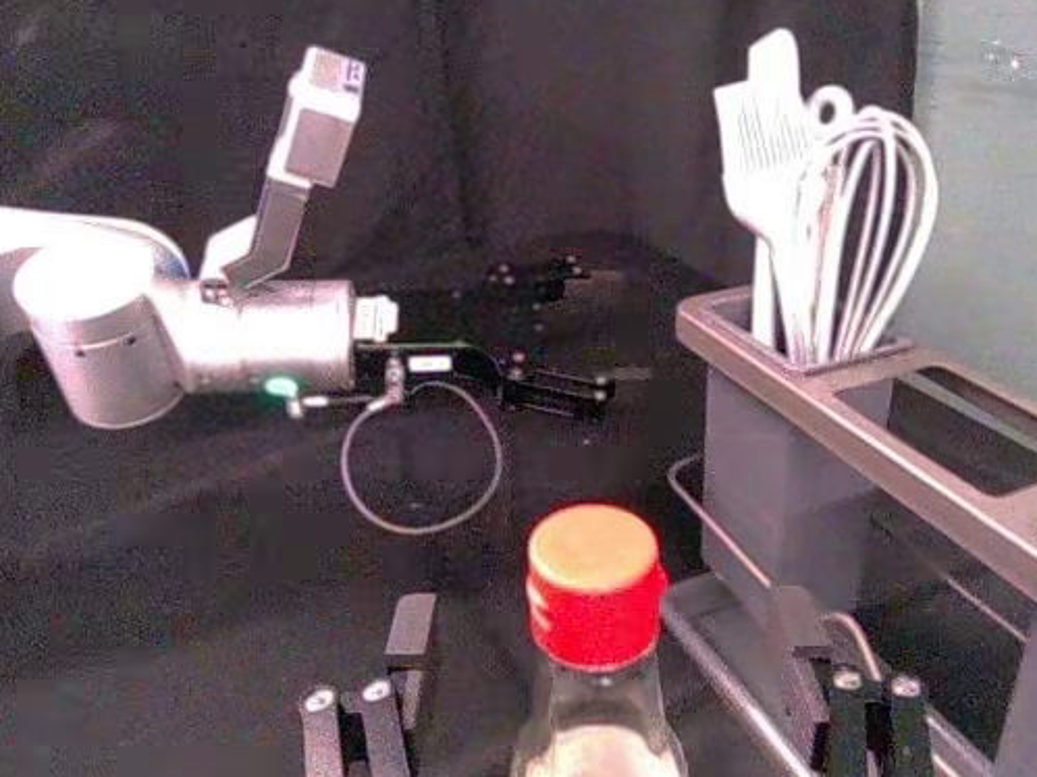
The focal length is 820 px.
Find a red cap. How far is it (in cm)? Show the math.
Location: (597, 582)
Endpoints: (596, 505), (596, 667)
Apparent span = 667 - 505 = 162 px
Physical span ≈ 3.5 cm
Depth = focal length · physical span / apparent span = 820 · 3.5 / 162 = 17.7 cm
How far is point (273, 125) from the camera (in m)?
0.755
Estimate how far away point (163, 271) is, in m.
0.392
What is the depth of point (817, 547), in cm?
30.9
